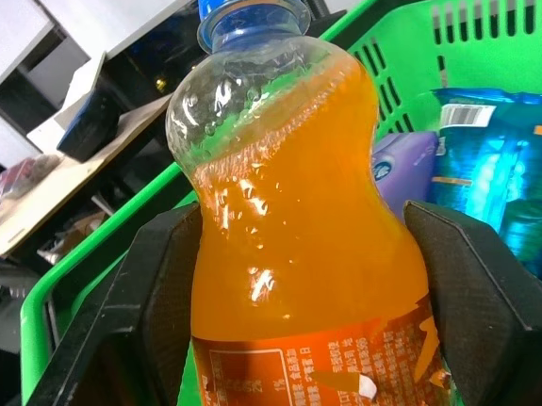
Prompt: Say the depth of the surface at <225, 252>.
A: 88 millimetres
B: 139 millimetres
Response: A

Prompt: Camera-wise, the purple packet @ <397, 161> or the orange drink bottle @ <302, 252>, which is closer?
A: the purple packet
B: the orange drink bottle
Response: B

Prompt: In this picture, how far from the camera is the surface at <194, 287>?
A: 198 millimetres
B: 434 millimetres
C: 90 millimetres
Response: C

